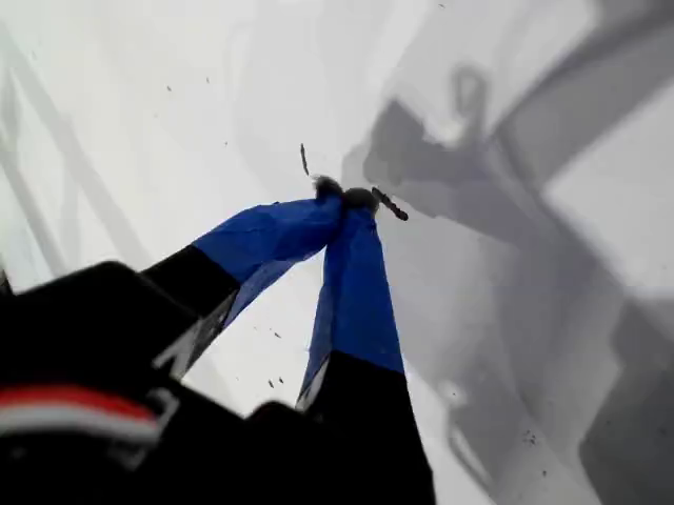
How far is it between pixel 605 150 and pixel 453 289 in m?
0.065

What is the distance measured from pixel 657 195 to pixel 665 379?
0.049 metres

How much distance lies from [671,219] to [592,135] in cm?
2.8

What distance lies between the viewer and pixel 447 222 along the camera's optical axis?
0.174m

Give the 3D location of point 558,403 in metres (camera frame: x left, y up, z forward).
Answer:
(-0.070, -0.047, 0.161)

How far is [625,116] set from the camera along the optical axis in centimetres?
13.0

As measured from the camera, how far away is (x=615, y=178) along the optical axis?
13.5cm

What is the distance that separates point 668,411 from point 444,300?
0.071 meters

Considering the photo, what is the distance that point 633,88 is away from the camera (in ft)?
0.417

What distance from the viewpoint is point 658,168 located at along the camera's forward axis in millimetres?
128

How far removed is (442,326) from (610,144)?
0.268 ft

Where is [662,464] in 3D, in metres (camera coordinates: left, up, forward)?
(-0.091, -0.059, 0.143)

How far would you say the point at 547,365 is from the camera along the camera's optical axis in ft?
0.528

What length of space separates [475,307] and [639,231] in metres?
0.056

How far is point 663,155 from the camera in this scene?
0.414 ft

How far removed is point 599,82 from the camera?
132 millimetres

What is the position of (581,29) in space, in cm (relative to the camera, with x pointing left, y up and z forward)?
(-6.3, 5.7, 13.2)

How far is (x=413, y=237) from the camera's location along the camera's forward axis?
18.6cm
